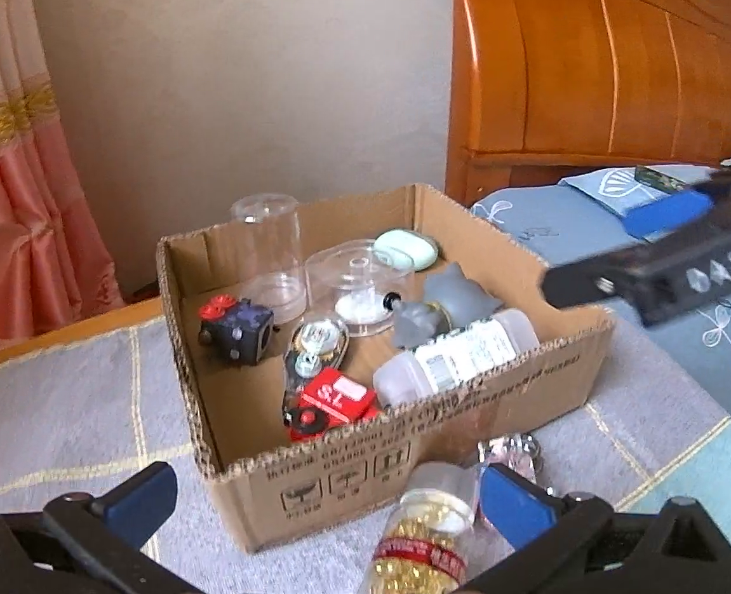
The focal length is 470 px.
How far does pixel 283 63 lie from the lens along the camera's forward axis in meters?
0.809

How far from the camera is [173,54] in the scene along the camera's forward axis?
0.724 m

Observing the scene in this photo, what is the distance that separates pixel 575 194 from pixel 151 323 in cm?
80.9

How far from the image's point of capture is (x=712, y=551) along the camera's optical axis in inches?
2.43

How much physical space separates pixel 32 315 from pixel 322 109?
643 millimetres

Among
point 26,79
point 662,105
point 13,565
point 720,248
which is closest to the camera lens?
point 13,565

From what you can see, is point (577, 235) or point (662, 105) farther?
point (662, 105)

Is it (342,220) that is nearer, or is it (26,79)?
(342,220)

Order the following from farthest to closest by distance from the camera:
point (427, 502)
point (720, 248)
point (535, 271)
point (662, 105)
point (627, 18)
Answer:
point (662, 105) → point (627, 18) → point (535, 271) → point (427, 502) → point (720, 248)

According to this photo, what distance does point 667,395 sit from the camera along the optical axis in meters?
0.320

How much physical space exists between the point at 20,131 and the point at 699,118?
145.1cm

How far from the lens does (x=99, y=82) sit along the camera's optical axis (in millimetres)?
694

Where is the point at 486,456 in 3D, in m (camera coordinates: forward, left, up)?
(0.242, -0.067, -0.085)

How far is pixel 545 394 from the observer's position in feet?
0.865

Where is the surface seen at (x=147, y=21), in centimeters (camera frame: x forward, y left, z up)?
(67.2, 36.6, 50.1)

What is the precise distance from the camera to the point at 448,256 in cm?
43.6

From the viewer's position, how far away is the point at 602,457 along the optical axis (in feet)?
0.903

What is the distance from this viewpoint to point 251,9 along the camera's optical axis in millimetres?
733

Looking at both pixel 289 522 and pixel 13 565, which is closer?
pixel 13 565

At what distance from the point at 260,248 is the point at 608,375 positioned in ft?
0.934

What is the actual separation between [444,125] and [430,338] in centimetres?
82.5

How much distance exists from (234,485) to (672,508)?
162 millimetres

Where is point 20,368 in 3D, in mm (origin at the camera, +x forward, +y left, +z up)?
(327, 297, -54)
